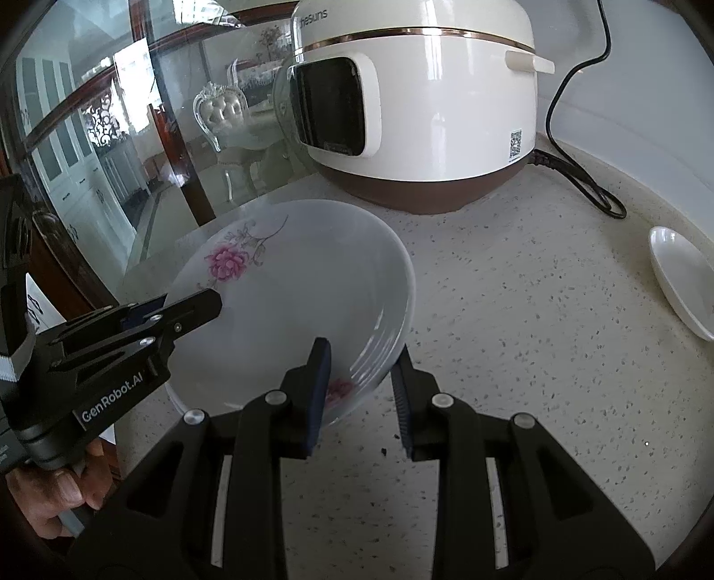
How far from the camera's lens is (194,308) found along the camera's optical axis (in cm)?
11.9

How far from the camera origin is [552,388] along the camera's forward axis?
11.2 centimetres

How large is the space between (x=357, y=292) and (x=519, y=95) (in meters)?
0.206

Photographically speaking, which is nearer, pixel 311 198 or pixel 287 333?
pixel 287 333

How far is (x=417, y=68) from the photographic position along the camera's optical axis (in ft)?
0.433

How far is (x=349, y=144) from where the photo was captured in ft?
0.579

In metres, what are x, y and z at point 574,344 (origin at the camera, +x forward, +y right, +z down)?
(0.125, 0.129, 0.038)

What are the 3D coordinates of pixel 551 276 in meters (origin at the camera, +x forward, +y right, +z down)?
(0.163, 0.137, -0.003)

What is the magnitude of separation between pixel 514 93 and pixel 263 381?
266 millimetres

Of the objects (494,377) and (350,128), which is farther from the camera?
(350,128)

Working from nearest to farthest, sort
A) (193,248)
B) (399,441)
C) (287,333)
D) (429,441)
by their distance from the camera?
(429,441) < (399,441) < (287,333) < (193,248)

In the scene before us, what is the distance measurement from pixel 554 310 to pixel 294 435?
0.540 ft

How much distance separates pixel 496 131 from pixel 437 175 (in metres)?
0.062

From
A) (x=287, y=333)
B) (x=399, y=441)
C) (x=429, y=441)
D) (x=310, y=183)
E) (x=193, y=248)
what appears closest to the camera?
(x=429, y=441)

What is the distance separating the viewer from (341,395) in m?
0.103

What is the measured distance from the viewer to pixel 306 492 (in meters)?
0.098

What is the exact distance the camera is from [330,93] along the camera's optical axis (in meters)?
0.156

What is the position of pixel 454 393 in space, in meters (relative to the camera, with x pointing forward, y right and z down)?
(0.124, 0.048, 0.056)

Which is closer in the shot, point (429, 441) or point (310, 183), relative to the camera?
point (429, 441)

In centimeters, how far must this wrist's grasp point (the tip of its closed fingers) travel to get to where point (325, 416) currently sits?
3.9

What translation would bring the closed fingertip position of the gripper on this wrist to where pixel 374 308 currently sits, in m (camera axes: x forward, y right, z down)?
(0.001, 0.006, -0.024)

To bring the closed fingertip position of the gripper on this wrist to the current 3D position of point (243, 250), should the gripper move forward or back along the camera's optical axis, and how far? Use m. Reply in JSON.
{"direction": "forward", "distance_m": 0.037}

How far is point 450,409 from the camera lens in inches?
2.78

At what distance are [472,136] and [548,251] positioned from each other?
0.348 feet

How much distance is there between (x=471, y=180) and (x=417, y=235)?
0.205 ft

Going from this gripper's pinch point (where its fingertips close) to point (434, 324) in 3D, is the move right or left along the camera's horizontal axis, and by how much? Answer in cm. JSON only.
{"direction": "right", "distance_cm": 4.2}

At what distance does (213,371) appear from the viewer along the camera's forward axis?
0.131 m
